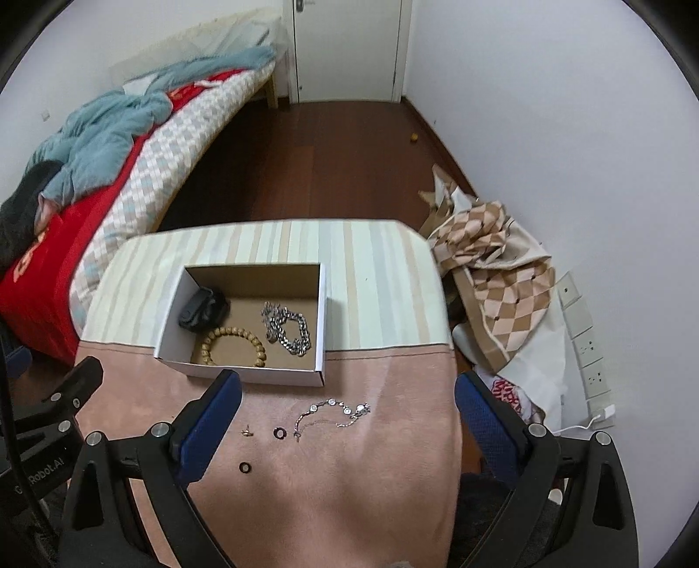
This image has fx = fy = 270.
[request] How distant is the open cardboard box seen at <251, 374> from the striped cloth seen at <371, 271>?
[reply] It comes to 209 mm.
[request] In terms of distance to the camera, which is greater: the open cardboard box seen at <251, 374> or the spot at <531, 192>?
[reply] It's the spot at <531, 192>.
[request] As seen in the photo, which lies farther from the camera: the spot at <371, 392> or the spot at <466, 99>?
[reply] The spot at <466, 99> is the farther one.
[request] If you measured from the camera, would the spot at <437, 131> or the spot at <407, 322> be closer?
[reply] The closer one is the spot at <407, 322>.
